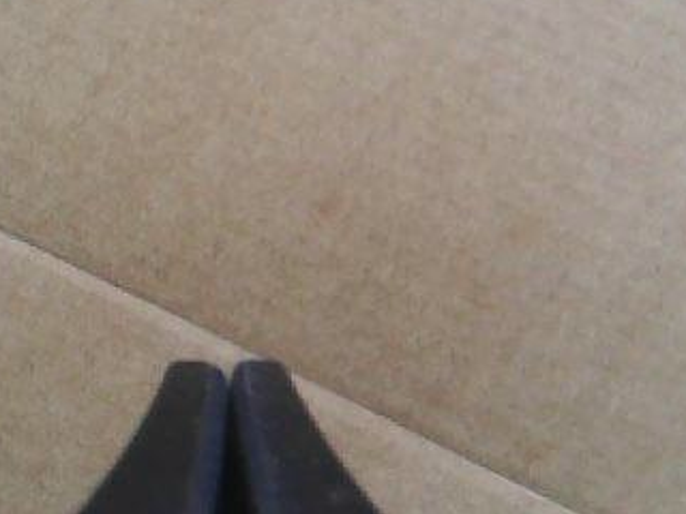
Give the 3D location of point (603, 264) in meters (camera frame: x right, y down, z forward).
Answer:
(0.052, 0.001, 0.224)

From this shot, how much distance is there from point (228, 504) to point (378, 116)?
0.13m

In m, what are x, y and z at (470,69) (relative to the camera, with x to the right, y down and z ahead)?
(0.025, -0.037, 0.210)

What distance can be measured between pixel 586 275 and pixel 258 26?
0.276ft

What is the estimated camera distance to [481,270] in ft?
0.75

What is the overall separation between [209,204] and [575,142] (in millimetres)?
78

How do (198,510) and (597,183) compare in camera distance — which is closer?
(198,510)

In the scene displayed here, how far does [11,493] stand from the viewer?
252mm

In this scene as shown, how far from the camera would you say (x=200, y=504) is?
0.09 metres

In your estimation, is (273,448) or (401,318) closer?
(273,448)

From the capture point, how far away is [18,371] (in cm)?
24.8

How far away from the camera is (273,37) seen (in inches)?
8.42

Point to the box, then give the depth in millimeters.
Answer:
[281,18], 212 millimeters

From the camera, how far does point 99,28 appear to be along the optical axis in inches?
8.72

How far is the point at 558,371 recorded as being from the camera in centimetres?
23.6

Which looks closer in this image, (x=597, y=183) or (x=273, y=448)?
(x=273, y=448)

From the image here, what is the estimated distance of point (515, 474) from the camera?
24.7 centimetres

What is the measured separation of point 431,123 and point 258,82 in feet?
0.12
